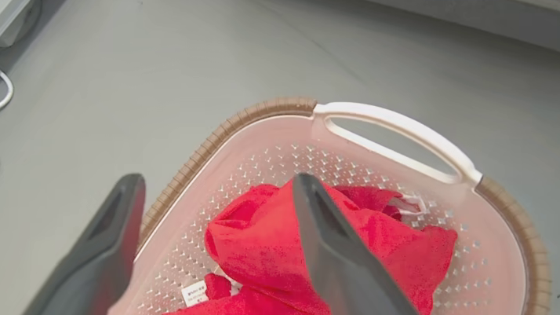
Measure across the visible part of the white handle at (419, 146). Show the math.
Physical size ≈ 10.8 cm
Opposite edges: (325, 104), (481, 174)
Size in the image = √((481 - 325)² + (174 - 104)²) = 171 px
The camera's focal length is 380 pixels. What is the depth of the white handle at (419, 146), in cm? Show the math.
Distance from the camera = focal length × physical size / size in the image = 380 × 10.8 / 171 = 24.0 cm
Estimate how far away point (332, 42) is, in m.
0.492
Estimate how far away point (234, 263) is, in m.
0.284
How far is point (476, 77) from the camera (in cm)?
42.8
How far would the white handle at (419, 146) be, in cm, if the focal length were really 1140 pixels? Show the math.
Distance from the camera = focal length × physical size / size in the image = 1140 × 10.8 / 171 = 72.0 cm
